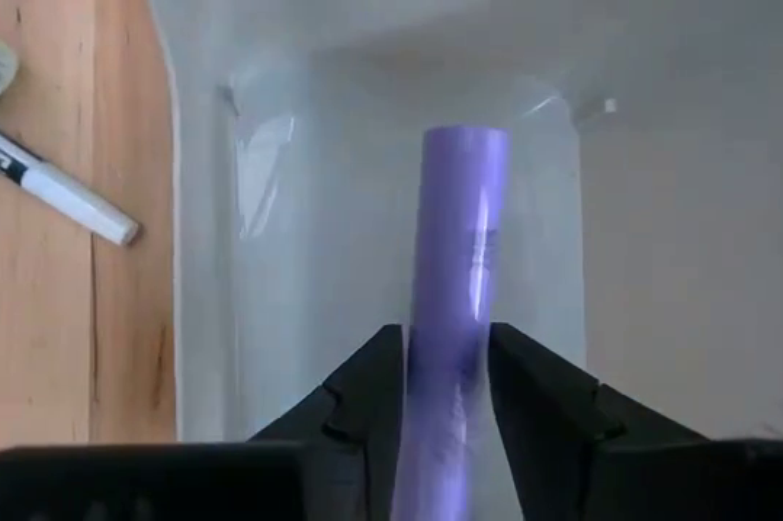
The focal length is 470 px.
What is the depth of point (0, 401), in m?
0.134
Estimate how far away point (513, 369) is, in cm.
8.5
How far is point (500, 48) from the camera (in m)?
0.147
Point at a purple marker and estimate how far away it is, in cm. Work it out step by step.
Location: (462, 150)
Edge pixels: (412, 322), (488, 328)
Apparent size = √((488 − 412)² + (328 − 322)²) = 76 px
Actual size ≈ 1.5 cm
Depth = focal length × actual size ÷ apparent size = 470 × 1.5 ÷ 76 = 9.3 cm
